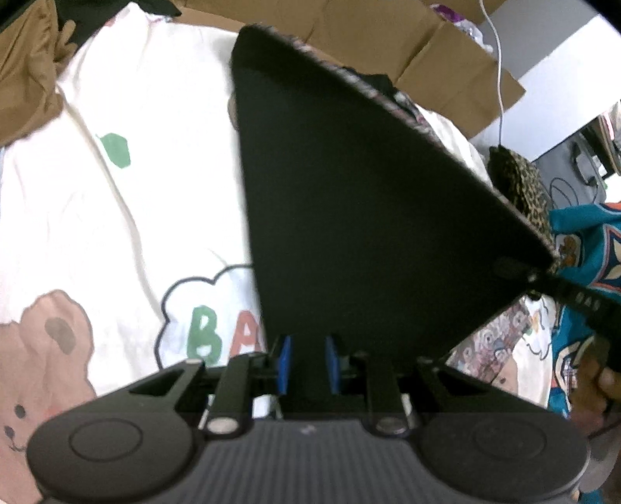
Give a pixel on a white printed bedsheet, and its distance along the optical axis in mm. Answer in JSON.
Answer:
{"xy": [155, 194], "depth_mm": 228}

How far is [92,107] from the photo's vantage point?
0.684 ft

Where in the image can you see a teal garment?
[582,248]

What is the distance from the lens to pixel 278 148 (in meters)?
0.273

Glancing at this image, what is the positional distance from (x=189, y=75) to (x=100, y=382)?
14.28 inches

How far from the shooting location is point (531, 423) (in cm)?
4.5

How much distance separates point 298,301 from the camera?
0.800ft

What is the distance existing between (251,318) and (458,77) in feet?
2.015

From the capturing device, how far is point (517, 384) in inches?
13.85

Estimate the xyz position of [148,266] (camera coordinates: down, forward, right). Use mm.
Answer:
(-5, 207, -131)

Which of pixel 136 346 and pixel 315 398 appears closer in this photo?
pixel 136 346

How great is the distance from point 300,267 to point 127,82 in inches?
12.37

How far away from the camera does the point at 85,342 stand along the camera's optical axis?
0.535 ft

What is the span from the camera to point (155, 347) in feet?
0.620

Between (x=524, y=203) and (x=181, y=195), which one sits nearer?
(x=181, y=195)

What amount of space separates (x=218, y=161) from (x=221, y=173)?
16 mm

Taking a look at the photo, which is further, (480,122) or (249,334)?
(480,122)

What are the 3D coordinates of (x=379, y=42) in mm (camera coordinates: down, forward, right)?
(-469, 425, 142)

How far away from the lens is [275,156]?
0.272 m
